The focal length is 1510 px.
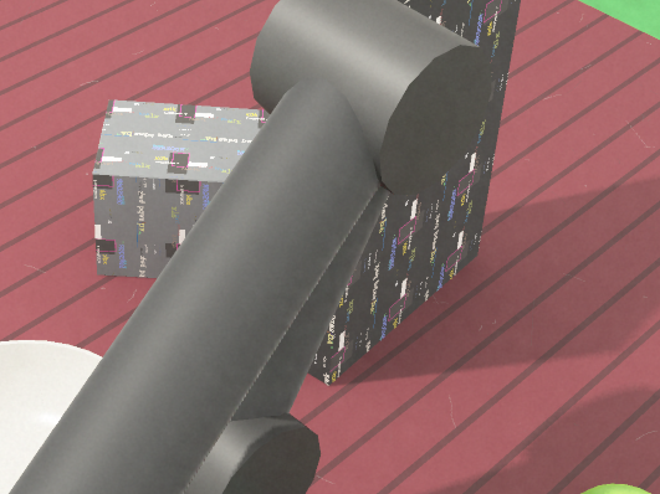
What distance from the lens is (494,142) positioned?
1.117 metres

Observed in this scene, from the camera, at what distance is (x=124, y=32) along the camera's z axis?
55.37 inches

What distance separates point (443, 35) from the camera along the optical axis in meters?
0.754

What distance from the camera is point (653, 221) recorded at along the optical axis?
124.3 cm

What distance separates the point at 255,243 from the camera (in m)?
0.716

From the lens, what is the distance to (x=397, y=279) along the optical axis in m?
1.087

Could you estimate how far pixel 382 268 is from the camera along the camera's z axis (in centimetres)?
105.7

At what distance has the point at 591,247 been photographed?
1212mm
